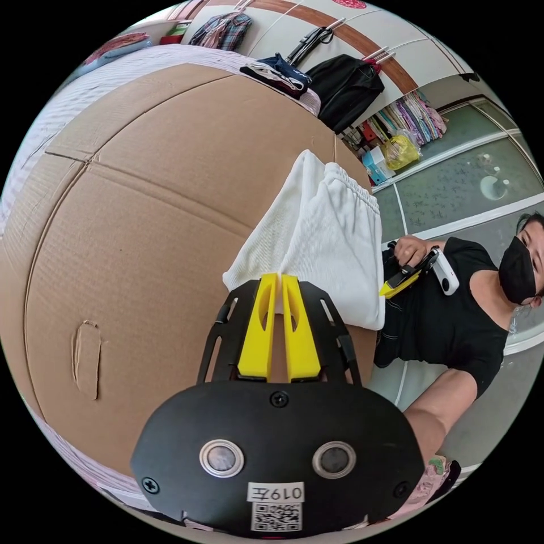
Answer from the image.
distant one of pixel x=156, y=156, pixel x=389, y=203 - Pixel x=389, y=203
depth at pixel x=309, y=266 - 0.288 metres
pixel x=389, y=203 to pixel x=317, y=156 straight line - 2.209 metres
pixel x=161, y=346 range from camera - 0.185 metres
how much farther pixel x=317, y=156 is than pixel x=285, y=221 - 0.162 metres
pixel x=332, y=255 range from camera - 0.318 metres
